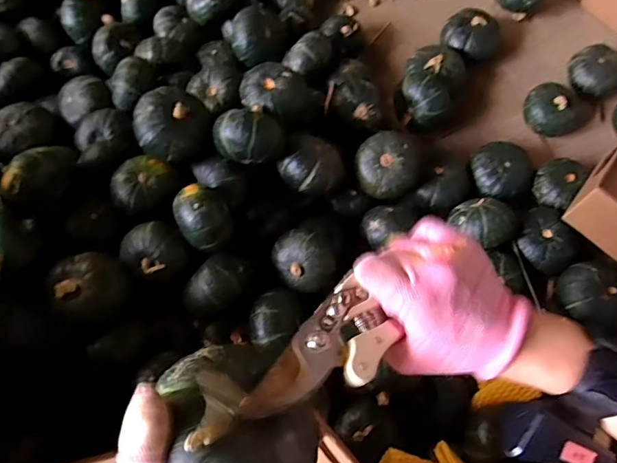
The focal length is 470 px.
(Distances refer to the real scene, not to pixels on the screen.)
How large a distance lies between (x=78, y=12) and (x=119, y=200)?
37.1 cm

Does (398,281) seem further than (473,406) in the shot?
No

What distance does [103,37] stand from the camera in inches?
29.19

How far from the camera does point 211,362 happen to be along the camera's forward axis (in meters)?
0.262

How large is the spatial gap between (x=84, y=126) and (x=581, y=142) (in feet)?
2.326

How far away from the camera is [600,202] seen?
0.523 m

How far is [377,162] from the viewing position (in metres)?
0.605

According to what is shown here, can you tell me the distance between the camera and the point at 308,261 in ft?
1.827

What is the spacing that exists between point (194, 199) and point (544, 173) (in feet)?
1.531

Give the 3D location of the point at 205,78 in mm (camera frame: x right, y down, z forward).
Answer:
(-138, -205, 654)

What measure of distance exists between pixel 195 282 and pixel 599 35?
755 mm

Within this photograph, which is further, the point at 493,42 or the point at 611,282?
the point at 493,42

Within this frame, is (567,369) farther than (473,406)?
No

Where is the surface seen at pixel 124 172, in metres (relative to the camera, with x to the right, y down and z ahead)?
(-0.215, -0.068, 0.566)

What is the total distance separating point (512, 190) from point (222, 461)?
0.546 metres

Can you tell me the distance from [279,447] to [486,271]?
16.4cm

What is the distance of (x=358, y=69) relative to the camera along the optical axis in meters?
0.709

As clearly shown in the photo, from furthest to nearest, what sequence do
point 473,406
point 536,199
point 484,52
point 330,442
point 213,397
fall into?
1. point 484,52
2. point 536,199
3. point 473,406
4. point 330,442
5. point 213,397

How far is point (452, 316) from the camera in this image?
275 mm

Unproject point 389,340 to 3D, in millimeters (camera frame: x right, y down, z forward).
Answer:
(52, 69, 290)

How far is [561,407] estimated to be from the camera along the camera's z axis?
11.47 inches

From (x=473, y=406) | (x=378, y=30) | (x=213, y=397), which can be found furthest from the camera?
(x=378, y=30)

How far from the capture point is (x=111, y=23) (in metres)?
0.766
